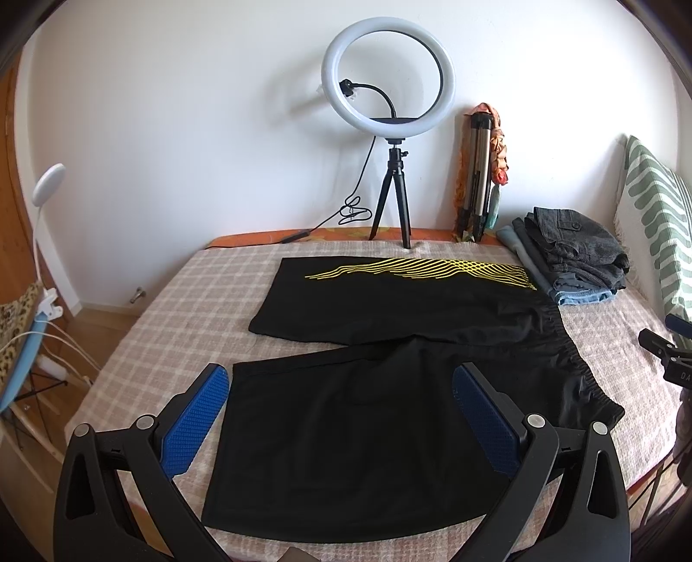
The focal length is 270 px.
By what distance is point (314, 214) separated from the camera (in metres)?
0.65

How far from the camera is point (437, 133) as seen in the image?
49.6 cm

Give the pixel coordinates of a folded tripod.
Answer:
(478, 173)

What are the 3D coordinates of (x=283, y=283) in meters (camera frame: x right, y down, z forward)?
(-0.100, -0.006, 0.454)

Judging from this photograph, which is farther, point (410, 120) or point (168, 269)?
point (168, 269)

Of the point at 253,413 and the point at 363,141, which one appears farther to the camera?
the point at 363,141

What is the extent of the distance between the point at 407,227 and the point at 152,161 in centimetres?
73.0

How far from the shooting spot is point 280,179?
0.60 meters

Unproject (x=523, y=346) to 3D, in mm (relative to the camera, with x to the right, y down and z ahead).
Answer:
(252, 82, 297)

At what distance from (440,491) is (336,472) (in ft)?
0.32

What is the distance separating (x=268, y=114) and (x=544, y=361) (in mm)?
700

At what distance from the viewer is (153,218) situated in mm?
678

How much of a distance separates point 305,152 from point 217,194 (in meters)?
0.27

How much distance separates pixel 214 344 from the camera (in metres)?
0.35

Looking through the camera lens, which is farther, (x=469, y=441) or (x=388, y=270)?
(x=388, y=270)

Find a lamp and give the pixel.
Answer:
(49,183)

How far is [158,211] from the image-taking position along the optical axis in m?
0.66

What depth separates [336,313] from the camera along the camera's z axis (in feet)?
1.24

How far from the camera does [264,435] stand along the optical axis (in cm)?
23.2
